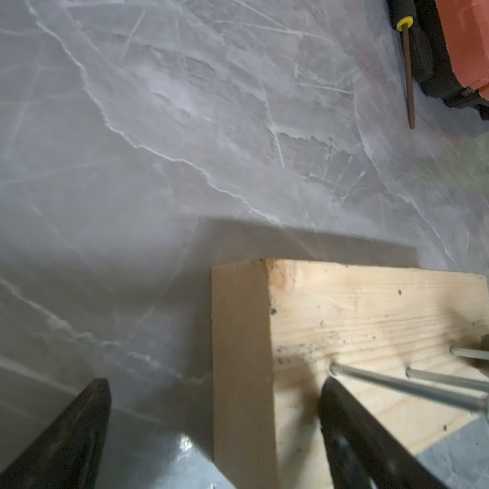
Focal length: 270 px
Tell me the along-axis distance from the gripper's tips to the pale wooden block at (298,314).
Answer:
15 millimetres
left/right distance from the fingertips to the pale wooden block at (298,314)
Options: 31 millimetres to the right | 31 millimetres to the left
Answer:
31 millimetres to the right
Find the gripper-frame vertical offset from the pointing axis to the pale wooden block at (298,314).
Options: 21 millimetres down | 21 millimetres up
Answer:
21 millimetres up
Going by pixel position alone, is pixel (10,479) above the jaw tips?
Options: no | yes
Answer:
no
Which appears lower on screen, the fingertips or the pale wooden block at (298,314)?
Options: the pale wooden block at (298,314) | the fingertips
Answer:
the fingertips
